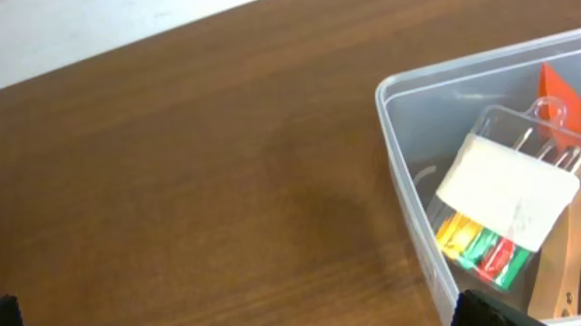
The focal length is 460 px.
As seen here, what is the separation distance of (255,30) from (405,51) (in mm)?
182

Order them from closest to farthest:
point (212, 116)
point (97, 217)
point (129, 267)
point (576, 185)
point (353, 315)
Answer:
point (576, 185) → point (353, 315) → point (129, 267) → point (97, 217) → point (212, 116)

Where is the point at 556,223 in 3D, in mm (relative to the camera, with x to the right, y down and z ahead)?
(173, 39, 317)

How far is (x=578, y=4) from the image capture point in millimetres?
493

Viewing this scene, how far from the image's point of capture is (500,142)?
32.2 centimetres

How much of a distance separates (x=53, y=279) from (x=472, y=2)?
1.700 ft

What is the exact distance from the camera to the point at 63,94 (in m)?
0.55

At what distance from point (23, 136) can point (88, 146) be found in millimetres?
102

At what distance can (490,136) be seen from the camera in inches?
12.80

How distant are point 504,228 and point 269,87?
27.4 cm

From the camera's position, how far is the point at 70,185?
455 mm

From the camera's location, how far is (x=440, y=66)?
0.33 meters

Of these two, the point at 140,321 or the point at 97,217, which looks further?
the point at 97,217

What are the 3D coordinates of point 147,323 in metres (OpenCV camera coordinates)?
(-0.114, 0.129, 0.354)

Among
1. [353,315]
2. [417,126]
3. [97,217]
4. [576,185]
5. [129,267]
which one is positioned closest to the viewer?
[576,185]

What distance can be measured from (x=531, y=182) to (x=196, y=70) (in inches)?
14.47

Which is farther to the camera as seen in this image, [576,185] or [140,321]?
[140,321]

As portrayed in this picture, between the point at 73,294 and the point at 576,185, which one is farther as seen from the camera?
the point at 73,294

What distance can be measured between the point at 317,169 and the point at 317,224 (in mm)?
56

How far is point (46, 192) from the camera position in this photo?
17.85 inches

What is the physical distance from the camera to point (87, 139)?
0.49 metres

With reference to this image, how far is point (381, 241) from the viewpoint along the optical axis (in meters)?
0.37

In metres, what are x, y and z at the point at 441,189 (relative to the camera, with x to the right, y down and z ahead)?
(0.106, 0.019, 0.335)
